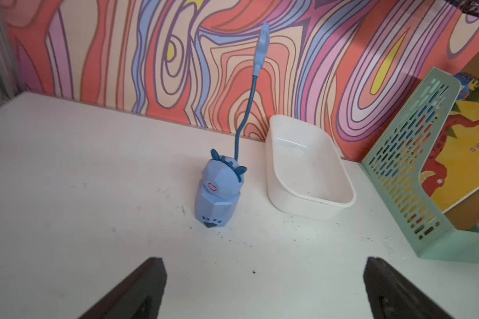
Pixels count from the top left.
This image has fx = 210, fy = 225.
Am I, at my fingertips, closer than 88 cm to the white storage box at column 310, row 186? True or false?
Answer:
True
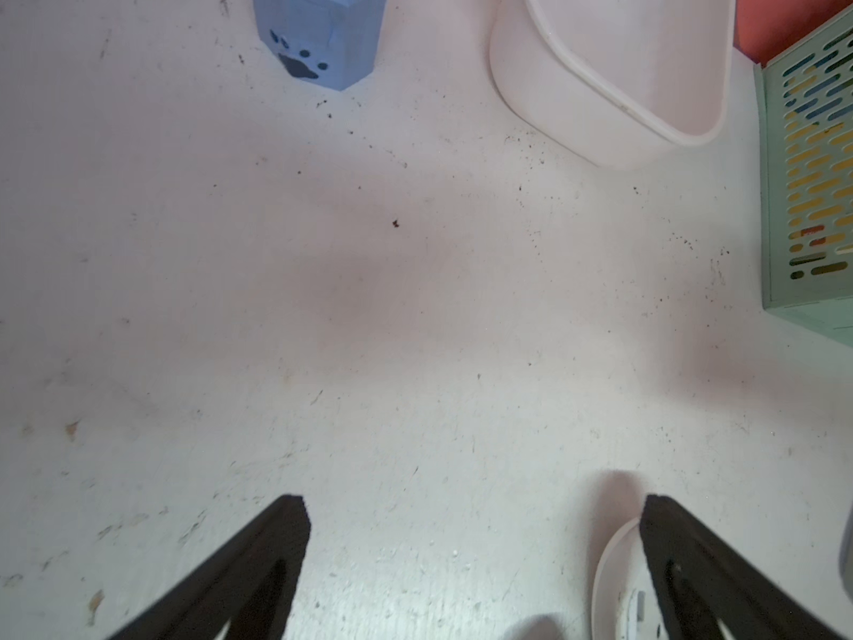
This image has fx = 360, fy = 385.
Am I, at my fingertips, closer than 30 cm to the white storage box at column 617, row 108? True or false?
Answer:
True
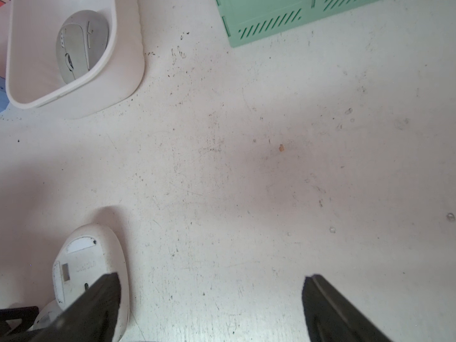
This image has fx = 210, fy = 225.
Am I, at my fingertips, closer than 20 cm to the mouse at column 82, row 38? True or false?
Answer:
False
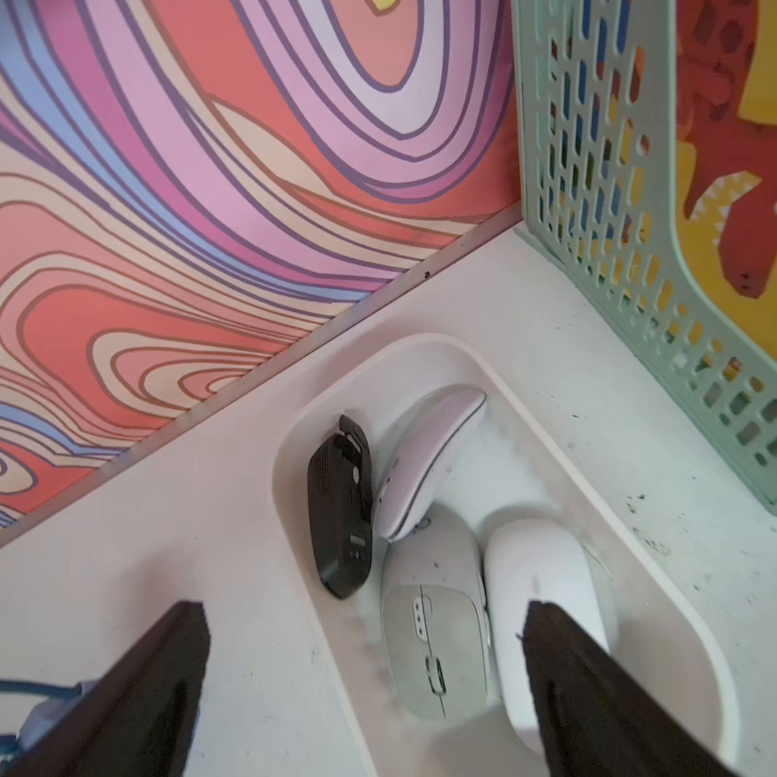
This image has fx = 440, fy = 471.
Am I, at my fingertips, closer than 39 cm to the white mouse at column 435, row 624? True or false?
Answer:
True
